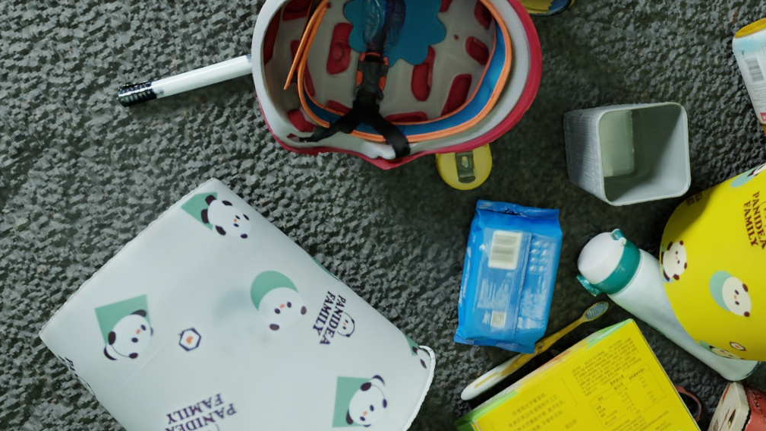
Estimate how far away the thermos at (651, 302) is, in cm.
76.1
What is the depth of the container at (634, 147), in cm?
70.0
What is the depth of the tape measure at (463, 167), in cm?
71.2
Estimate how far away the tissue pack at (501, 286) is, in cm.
72.5
